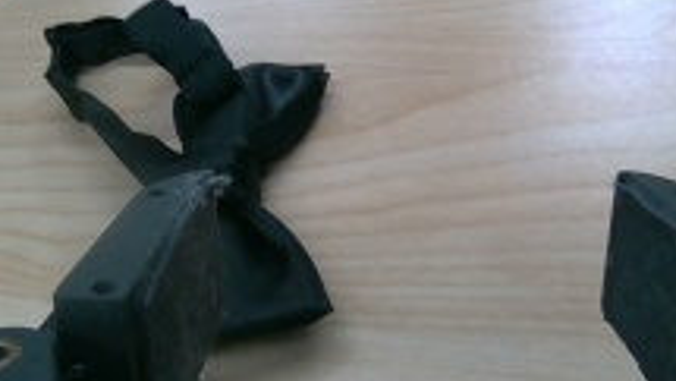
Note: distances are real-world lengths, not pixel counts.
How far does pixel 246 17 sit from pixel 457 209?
0.124 m

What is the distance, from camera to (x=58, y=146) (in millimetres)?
220

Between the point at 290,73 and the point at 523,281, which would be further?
the point at 290,73

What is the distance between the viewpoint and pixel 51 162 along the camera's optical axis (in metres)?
0.215

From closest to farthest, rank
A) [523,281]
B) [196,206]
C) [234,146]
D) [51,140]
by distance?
1. [196,206]
2. [523,281]
3. [234,146]
4. [51,140]

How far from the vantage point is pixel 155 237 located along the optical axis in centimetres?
8.3

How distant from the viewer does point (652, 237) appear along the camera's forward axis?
0.087 m

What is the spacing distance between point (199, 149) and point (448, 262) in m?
0.072

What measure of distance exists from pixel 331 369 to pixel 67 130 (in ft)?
0.432

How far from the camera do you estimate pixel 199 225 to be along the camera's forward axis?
0.096 metres

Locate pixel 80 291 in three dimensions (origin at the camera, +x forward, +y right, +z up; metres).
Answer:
(0.071, -0.027, -0.010)

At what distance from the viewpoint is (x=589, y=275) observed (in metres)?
0.145

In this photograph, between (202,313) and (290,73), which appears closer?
(202,313)

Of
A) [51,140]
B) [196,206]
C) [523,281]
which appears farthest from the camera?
[51,140]

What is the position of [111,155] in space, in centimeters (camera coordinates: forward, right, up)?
(21.0, -6.9, 1.1)

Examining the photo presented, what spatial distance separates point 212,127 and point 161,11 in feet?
0.125

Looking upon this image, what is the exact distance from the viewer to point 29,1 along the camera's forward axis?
29.9 cm

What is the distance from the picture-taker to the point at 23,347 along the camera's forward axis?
69 mm

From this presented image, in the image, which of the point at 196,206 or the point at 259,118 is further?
the point at 259,118

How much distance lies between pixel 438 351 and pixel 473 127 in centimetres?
6.7

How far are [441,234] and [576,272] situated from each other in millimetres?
32

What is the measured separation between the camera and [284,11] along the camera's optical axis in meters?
0.246

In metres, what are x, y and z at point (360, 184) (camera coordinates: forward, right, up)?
(0.178, 0.006, 0.002)
